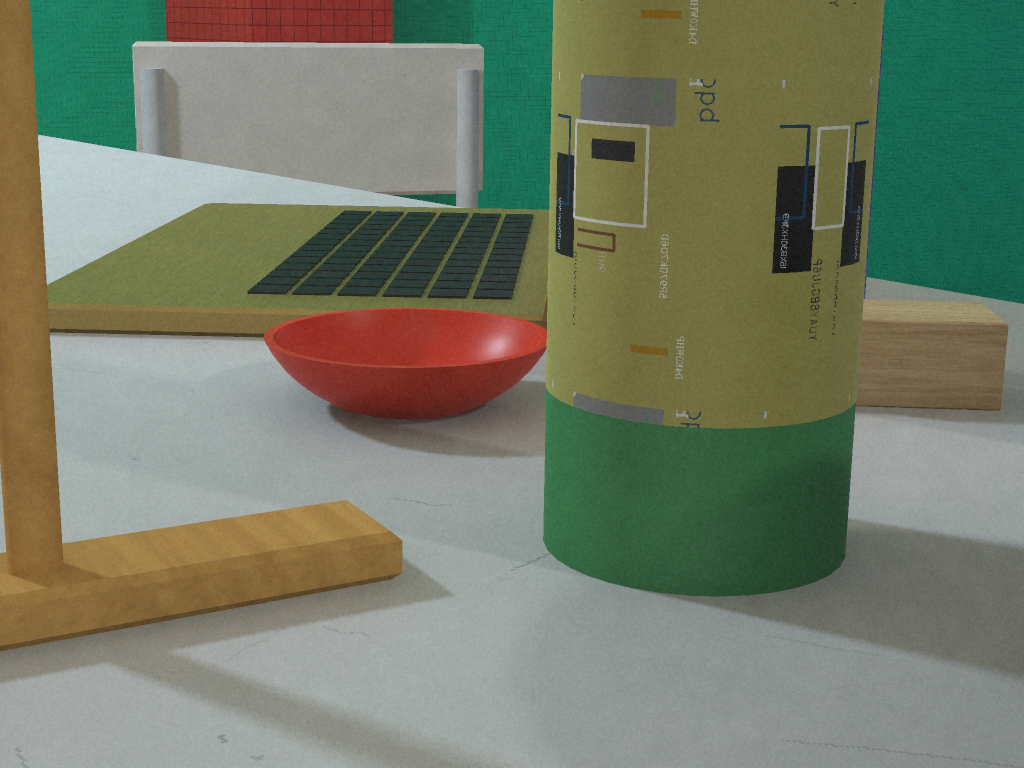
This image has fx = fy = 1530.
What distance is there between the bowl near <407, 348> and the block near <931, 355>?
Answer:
18.2 cm
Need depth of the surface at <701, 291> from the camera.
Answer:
33.5 cm
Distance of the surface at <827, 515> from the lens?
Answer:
36.0 cm
